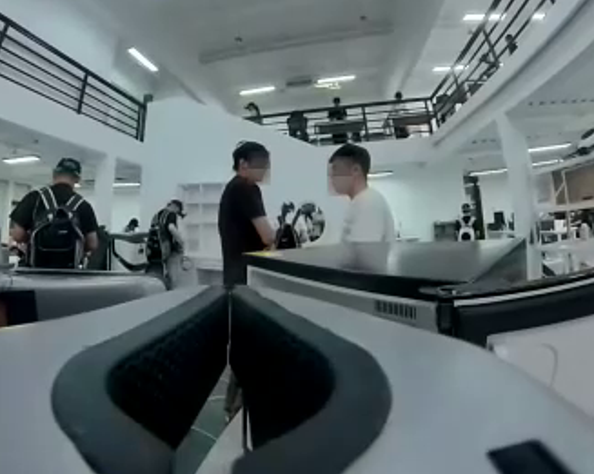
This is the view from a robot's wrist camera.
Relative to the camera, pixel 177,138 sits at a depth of 417.9cm.
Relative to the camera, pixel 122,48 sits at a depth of 367.0cm.
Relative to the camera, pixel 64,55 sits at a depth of 237.3cm.
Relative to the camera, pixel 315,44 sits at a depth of 489.7cm.
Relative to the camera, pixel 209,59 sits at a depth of 482.2cm.
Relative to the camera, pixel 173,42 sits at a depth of 413.1cm.
